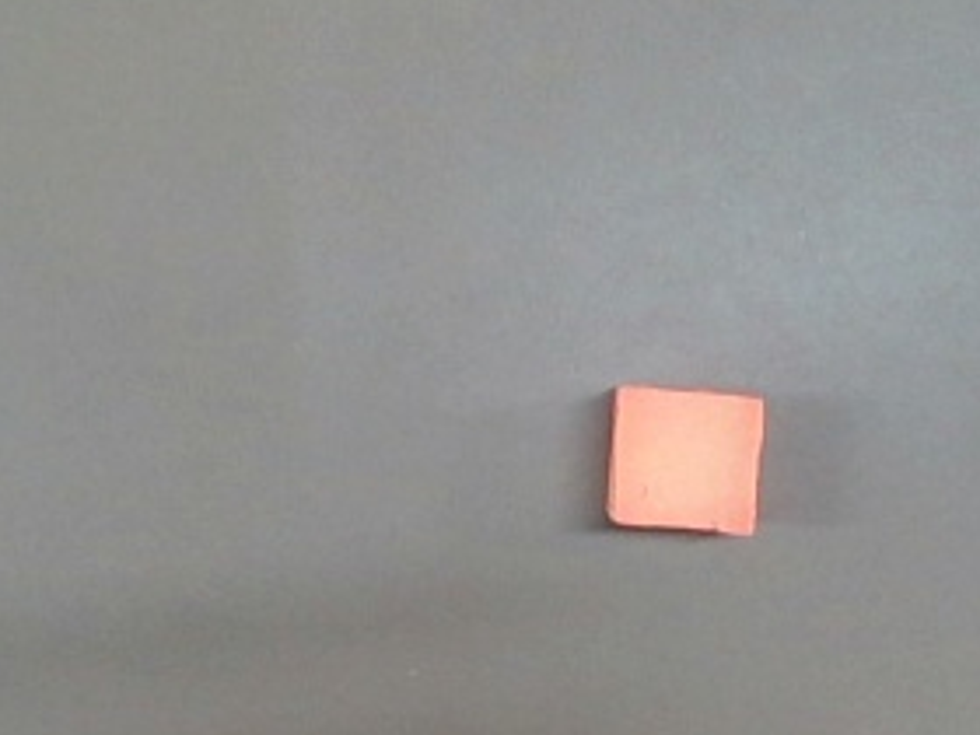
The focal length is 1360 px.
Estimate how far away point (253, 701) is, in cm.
65.3
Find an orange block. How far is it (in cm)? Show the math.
Pixel: (680, 446)
Edge pixels: (609, 454), (756, 465)
Size in pixels = √((756 - 609)² + (465 - 454)²) = 147 px
Physical size ≈ 6.4 cm
Distance = focal length · physical size / size in pixels = 1360 · 6.4 / 147 = 59.2 cm
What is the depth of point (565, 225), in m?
0.62
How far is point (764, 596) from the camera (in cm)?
64.0
